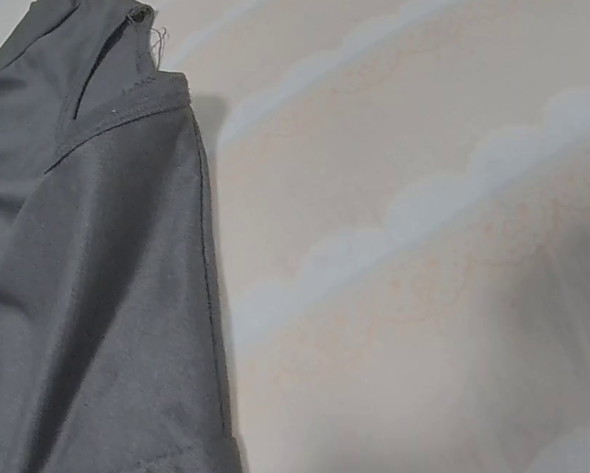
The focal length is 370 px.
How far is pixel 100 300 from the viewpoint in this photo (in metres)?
0.14

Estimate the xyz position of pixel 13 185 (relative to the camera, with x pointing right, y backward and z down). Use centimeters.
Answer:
(-17.0, -19.1, -3.9)

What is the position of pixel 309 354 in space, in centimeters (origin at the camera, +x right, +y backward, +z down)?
(0.5, -9.8, 3.1)

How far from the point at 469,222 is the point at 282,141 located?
0.221 ft

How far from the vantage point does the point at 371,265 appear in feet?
0.34

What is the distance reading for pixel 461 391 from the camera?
83 millimetres

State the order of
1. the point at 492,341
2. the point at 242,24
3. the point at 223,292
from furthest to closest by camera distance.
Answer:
the point at 242,24
the point at 223,292
the point at 492,341

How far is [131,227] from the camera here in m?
0.15

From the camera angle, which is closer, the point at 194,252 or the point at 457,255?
the point at 457,255

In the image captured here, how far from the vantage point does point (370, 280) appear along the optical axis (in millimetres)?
102

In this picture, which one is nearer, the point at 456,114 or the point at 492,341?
the point at 492,341

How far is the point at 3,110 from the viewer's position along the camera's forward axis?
0.810 ft

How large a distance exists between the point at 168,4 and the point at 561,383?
27.0cm

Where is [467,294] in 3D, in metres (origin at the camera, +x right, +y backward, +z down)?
(0.044, -0.092, 0.013)

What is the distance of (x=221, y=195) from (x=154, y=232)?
4.6 centimetres

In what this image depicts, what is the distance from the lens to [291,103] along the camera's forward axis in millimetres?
141

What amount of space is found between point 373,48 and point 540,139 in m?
0.07

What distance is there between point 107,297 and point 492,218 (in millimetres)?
146

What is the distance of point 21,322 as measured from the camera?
15.6 centimetres

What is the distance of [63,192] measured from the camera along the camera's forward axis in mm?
142

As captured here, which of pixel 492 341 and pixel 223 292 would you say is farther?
pixel 223 292

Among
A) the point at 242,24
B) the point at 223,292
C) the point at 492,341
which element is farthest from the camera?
the point at 242,24
